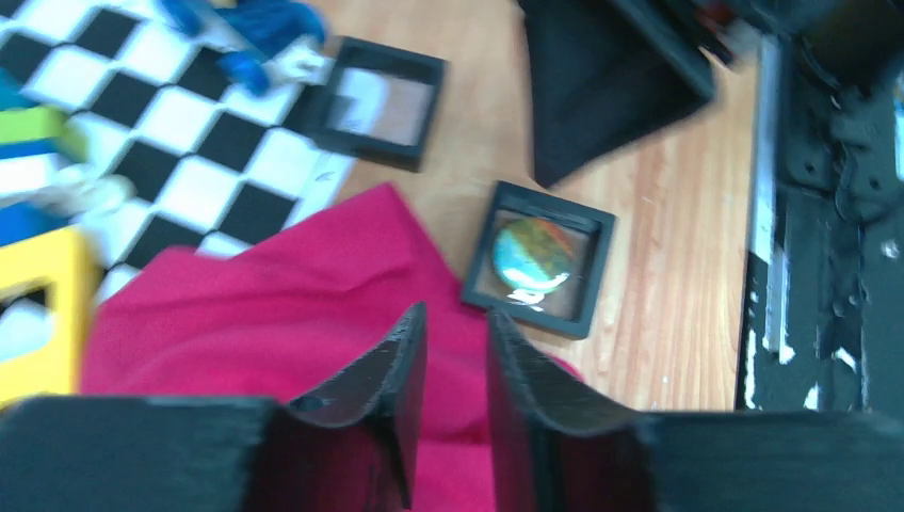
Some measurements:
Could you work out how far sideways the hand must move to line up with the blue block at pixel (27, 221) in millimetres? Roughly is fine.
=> left: 213 mm
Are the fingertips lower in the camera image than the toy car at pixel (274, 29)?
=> yes
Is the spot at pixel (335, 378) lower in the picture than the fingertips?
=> yes
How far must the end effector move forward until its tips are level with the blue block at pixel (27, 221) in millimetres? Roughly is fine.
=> approx. 75 mm
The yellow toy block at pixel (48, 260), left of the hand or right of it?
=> left
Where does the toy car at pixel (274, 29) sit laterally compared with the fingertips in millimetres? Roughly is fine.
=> left: 100 mm
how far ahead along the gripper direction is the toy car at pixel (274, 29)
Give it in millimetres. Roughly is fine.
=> approx. 171 mm
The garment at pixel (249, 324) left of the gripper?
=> yes
